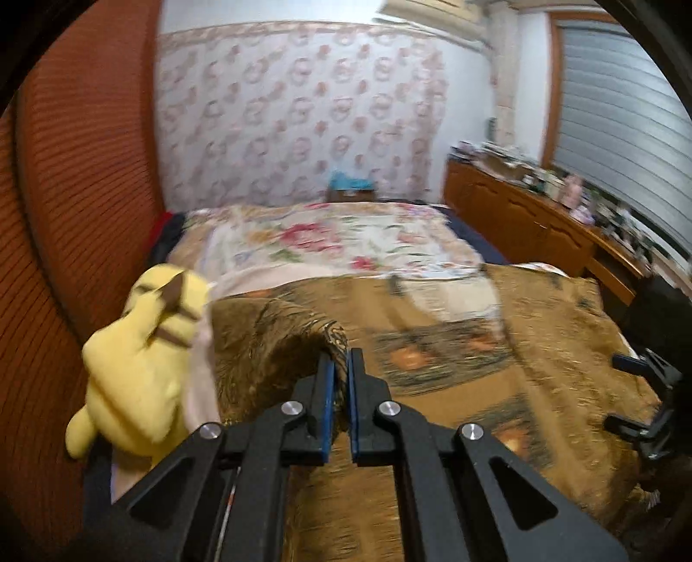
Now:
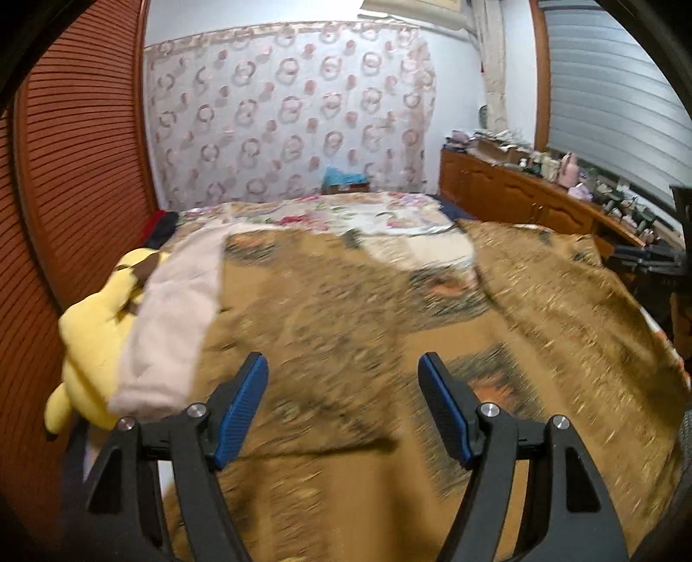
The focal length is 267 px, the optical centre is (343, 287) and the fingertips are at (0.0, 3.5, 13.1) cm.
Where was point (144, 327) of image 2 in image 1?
[202, 371]
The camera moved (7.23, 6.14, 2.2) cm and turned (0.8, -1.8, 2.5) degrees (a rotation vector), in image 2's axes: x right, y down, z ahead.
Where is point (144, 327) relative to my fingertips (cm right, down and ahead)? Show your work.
Match in image 1: (202, 371)
Lens distortion: too large to triangulate
Depth ≈ 19.6 cm
Right of the camera ≈ -18.6 cm
Down from the camera ≈ 3.8 cm
Offset = (right, down, depth) − fingertips = (-18.6, 3.8, 19.6) − (0.0, 3.5, 13.1) = (-18.6, 0.3, 6.5) cm
Between the fingers? no
